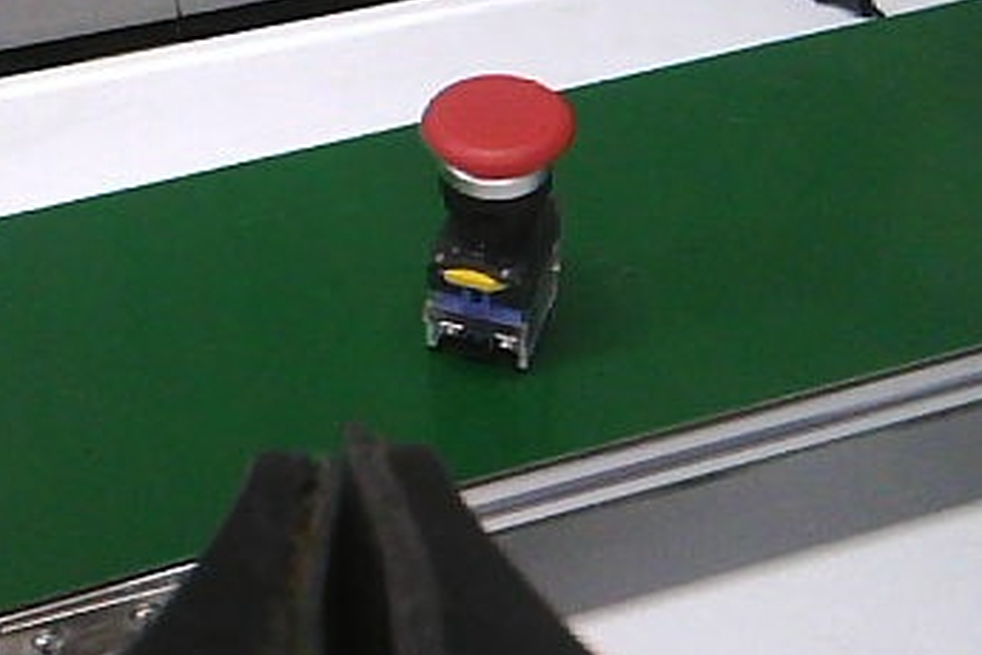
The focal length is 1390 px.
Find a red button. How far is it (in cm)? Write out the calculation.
Pixel: (499, 126)
Edges: (422, 128), (576, 128)
Span in the image = 576 − 422 = 154 px
True span ≈ 3.7 cm
Distance from the camera = focal length × true span / span in the image = 1390 × 3.7 / 154 = 33.4 cm
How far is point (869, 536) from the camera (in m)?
0.419
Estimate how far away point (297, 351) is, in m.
0.398
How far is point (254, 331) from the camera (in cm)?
40.5
